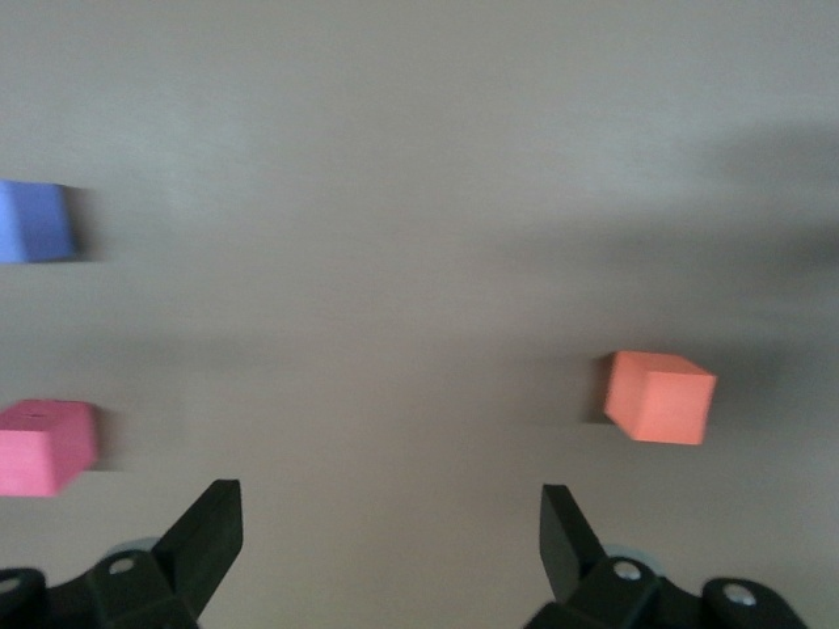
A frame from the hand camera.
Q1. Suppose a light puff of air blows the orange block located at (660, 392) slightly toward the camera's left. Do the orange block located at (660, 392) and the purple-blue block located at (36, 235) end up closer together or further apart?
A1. closer together

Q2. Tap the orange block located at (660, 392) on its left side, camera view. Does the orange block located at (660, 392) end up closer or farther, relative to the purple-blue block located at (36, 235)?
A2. farther

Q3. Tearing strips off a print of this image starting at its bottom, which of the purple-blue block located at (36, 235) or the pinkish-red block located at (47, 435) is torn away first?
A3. the pinkish-red block

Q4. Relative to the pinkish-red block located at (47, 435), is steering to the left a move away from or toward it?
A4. toward

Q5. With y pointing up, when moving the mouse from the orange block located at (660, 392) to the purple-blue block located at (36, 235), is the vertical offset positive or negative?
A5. positive

